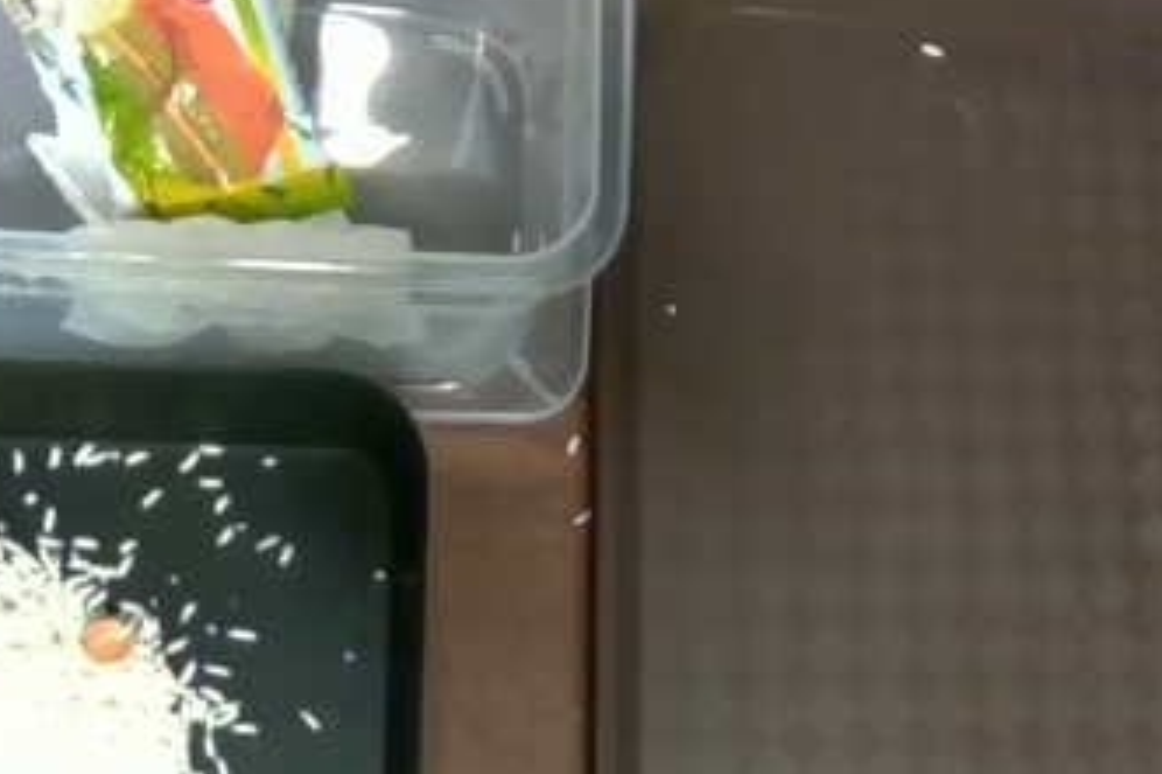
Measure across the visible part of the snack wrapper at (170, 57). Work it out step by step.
Real size ≈ 5.6 cm
Endpoints: (49, 94), (277, 26)
Size in the image = √((277 - 49)² + (94 - 26)²) = 238 px
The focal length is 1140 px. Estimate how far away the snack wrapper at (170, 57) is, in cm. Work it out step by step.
Distance from the camera = focal length × real size / size in the image = 1140 × 5.6 / 238 = 26.8 cm
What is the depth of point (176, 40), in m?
0.26
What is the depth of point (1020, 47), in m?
0.37
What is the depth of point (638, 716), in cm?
31.9
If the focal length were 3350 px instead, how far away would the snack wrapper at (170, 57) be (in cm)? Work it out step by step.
Distance from the camera = focal length × real size / size in the image = 3350 × 5.6 / 238 = 78.8 cm
